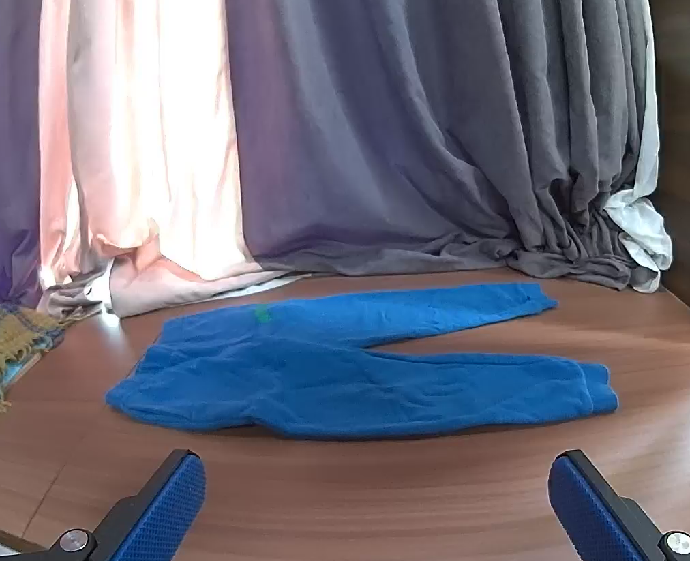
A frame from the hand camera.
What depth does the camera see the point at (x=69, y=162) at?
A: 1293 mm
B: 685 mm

B

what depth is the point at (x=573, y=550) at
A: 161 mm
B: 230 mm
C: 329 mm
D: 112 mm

B

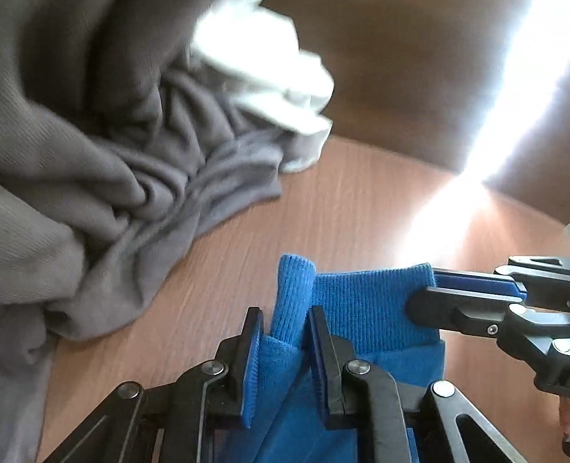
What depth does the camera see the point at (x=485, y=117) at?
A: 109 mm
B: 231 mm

B

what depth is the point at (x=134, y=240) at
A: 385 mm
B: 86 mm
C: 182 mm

C

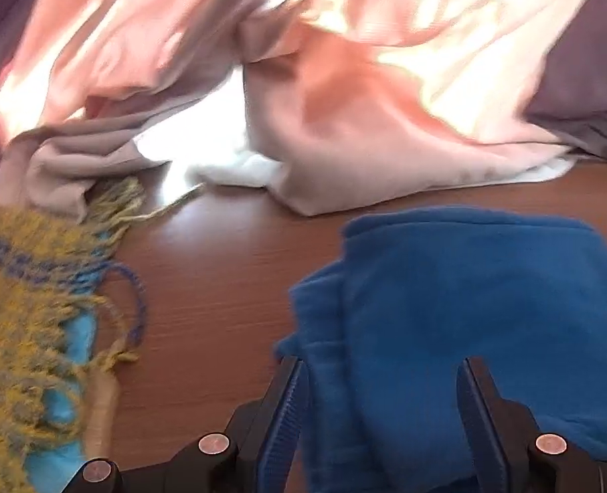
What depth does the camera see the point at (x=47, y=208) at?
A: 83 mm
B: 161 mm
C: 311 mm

C

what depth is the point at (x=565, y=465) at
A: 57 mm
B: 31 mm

A

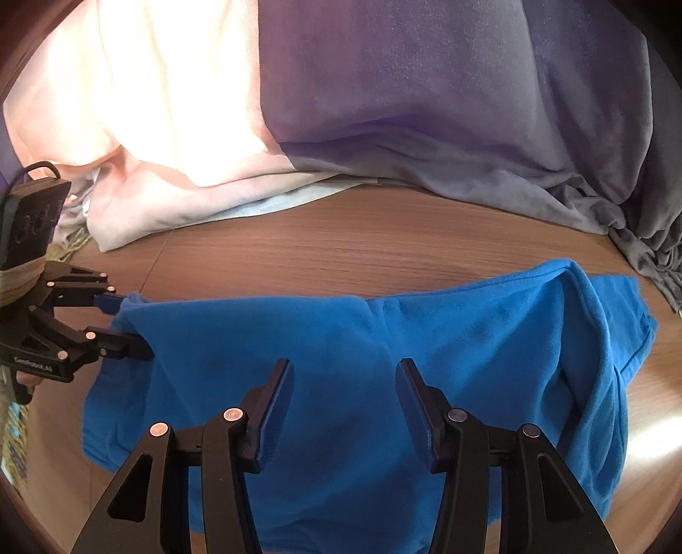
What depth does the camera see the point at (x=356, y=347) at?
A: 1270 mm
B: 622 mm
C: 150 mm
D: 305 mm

C

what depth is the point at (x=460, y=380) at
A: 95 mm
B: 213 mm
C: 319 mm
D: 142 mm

D

